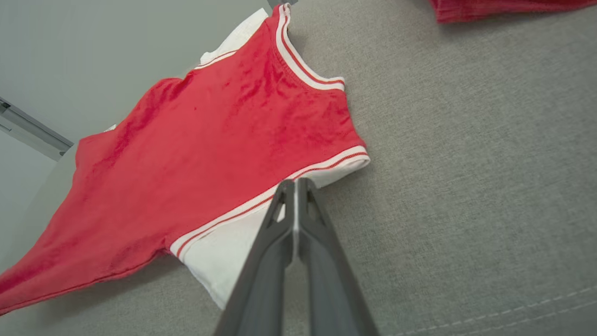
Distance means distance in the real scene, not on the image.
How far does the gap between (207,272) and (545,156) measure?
207mm

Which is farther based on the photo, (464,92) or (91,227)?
(91,227)

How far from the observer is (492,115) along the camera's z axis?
0.175m

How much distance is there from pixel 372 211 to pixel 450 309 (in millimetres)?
67

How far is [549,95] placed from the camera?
0.546 feet

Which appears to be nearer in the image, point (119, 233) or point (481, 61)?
point (481, 61)

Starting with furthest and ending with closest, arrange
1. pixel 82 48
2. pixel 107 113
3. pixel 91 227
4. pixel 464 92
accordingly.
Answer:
1. pixel 107 113
2. pixel 82 48
3. pixel 91 227
4. pixel 464 92

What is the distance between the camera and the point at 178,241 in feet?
0.600

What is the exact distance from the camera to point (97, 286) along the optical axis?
263 mm

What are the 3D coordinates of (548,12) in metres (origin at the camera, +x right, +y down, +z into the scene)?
(0.185, -0.115, 0.194)

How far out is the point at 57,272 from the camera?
0.244 m

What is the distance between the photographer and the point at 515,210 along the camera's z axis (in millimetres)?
148

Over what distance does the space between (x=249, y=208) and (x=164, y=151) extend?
17.8 cm

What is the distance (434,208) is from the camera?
165mm

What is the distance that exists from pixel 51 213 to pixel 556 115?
60.6cm

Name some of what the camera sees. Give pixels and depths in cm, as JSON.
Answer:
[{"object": "metal rail", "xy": [4, 114], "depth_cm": 84.2}]

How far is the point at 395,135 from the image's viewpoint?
197 millimetres

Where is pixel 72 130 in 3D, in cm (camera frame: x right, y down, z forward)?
(-88.3, -14.8, 97.7)
